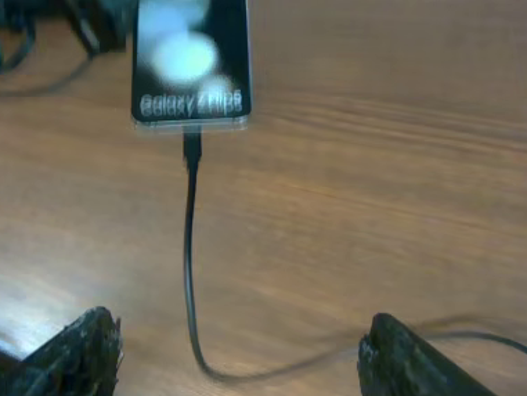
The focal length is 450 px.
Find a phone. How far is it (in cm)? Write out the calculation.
Position in the image: (190, 83)
Edges: (136, 24), (248, 24)
Apparent size = 248 - 136 = 112 px
True size ≈ 7.0 cm
Distance = focal length * true size / apparent size = 450 * 7.0 / 112 = 28.1 cm
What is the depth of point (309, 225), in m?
0.424
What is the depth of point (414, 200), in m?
0.401
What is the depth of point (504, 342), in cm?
33.9
